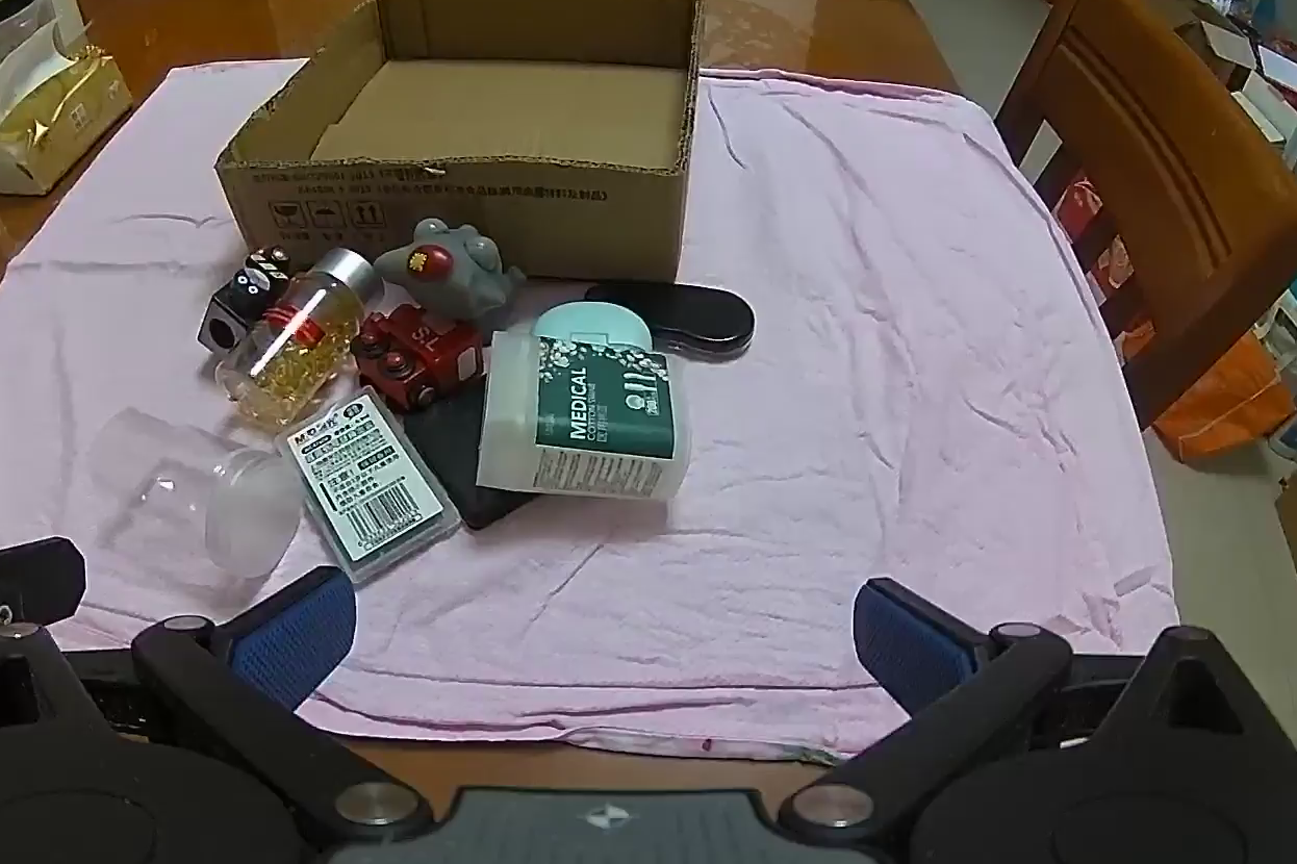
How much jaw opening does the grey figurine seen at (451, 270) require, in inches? Approximately 2.0 inches.
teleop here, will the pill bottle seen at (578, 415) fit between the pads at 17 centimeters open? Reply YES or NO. YES.
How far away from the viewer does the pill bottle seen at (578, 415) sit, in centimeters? 30.1 centimeters from the camera.
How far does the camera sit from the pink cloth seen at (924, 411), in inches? Maybe 14.2 inches.
